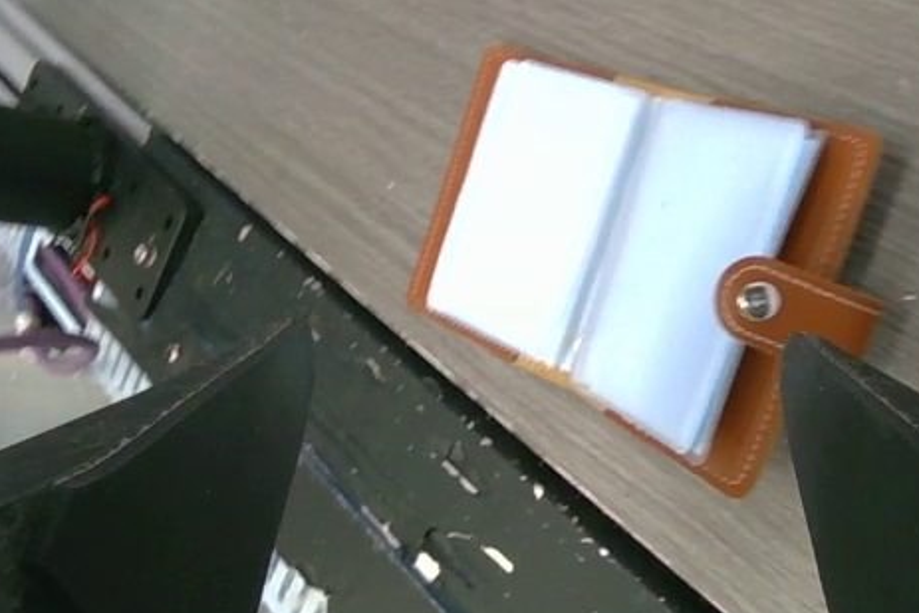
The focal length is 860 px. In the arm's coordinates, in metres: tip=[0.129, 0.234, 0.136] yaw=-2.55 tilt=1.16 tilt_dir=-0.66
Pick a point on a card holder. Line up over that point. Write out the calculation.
Card holder: pixel (781, 296)
Going straight down, the gripper lands at: (751, 370)
Gap right in the picture: about 0.014 m
Gap up in the picture: about 0.017 m
Picture right, in the arm's axes = (cos(yaw), sin(yaw)) = (cos(-2.55), sin(-2.55)) = (-0.830, -0.558)
Picture up, in the arm's axes = (-sin(yaw), cos(yaw)) = (0.558, -0.830)
Move = gap right * picture right + gap up * picture up = 0.014 * (-0.830, -0.558) + 0.017 * (0.558, -0.830) = (-0.002, -0.022) m
Target = tip + move = (0.129, 0.234) + (-0.002, -0.022) = (0.127, 0.212) m
Length of the move = sqrt((-0.002)^2 + (-0.022)^2) = 0.022 m
Lined up already (within 0.02 m)? 0.022 >= 0.02, so no
